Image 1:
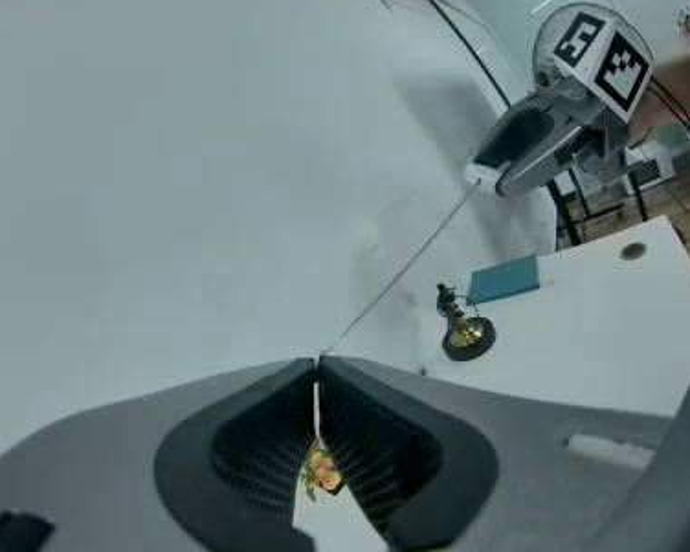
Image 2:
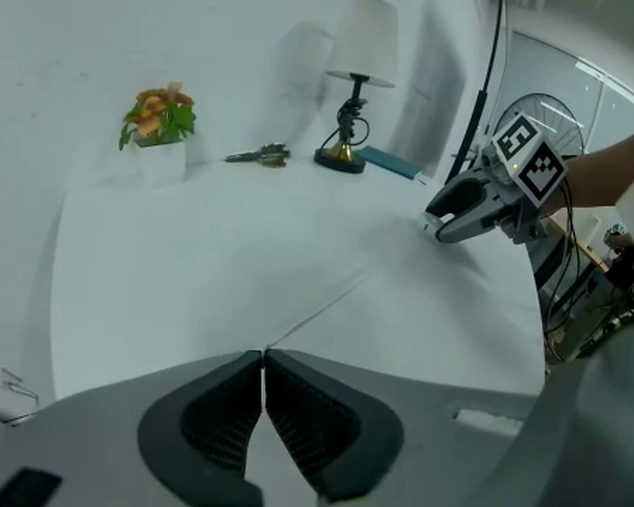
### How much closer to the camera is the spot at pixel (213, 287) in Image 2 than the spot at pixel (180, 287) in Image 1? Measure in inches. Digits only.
9.5

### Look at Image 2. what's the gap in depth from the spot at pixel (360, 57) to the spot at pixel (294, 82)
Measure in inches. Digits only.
2.7

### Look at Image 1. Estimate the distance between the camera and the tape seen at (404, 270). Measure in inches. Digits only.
23.0

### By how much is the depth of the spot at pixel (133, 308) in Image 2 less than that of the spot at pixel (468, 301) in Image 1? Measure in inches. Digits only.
27.4

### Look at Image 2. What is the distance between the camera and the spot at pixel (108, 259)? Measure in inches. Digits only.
5.5

